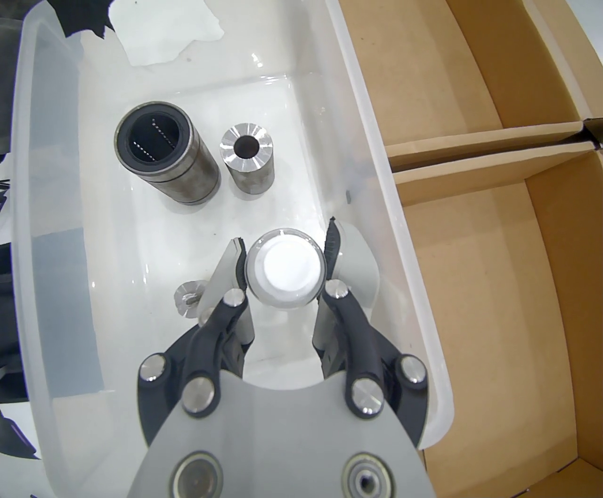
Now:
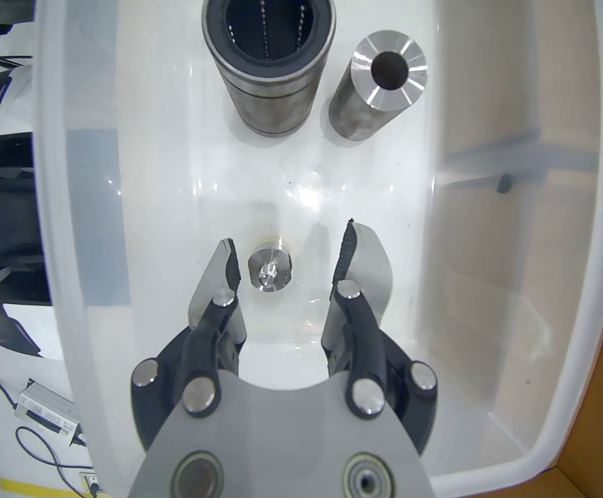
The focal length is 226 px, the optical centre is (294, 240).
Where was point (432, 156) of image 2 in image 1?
[319, 191]
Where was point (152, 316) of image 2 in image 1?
[117, 369]
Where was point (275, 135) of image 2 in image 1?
[196, 202]
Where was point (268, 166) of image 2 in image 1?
[197, 226]
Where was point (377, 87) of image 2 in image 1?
[240, 159]
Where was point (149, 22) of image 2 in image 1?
[101, 147]
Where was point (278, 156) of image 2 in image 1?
[203, 217]
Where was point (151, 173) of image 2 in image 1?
[109, 249]
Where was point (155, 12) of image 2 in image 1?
[105, 139]
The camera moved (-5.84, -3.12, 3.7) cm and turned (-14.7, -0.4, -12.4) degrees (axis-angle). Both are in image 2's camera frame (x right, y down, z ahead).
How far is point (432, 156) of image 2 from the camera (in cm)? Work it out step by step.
Match in image 1: (319, 191)
Lens distortion: small
Without the rotation = (319, 191) rotated by (14.7, 0.4, 12.4) degrees = (341, 133)
Disparity in x = 341 - 432 = -91 px
Pixels from centre = 341 - 294 = 47 px
Depth = (focal length * move right - pixels from centre * move ahead) / disparity = (226 * (-5.84) - 47 * 3.7) / (-91) = (-1319.84 - 173.9) / (-91) = -1493.74 / (-91) = 16.4 cm
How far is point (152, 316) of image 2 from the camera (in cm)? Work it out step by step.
Match in image 1: (117, 369)
Lens distortion: too large to triangulate
Estimated depth ≈ 16.6 cm
